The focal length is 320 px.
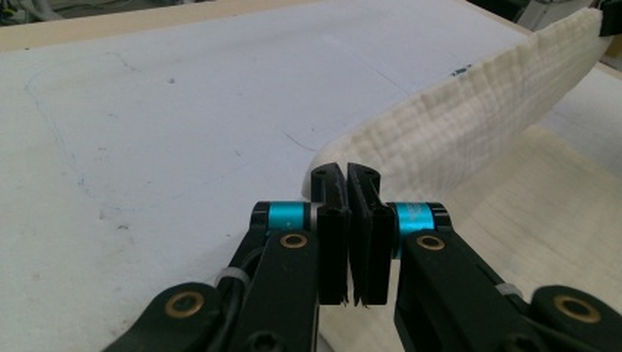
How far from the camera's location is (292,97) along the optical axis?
0.283 metres

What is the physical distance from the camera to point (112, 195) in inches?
7.38

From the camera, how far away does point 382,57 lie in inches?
14.33

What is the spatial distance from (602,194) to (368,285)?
0.957ft

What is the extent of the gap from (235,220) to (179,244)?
0.033 metres

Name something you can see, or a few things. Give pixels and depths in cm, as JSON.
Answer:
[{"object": "cloth", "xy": [470, 125], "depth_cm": 19.4}]

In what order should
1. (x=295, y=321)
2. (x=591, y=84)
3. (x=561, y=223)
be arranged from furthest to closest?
(x=591, y=84) > (x=561, y=223) > (x=295, y=321)

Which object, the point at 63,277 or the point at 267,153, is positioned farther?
the point at 267,153

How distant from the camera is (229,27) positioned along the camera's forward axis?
35.3 cm

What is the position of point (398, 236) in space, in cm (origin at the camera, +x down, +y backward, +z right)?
(1.5, -8.1, 2.2)

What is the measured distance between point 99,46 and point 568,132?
463 millimetres

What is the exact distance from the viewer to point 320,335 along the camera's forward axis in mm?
155

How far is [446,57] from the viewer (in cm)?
39.3

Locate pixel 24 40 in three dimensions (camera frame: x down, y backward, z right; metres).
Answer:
(-0.119, -0.278, -0.252)

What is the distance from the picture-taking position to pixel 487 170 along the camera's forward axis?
0.260m

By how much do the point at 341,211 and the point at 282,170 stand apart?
0.143 meters

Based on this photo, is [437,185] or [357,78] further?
[357,78]

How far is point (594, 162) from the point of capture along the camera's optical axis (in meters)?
0.294
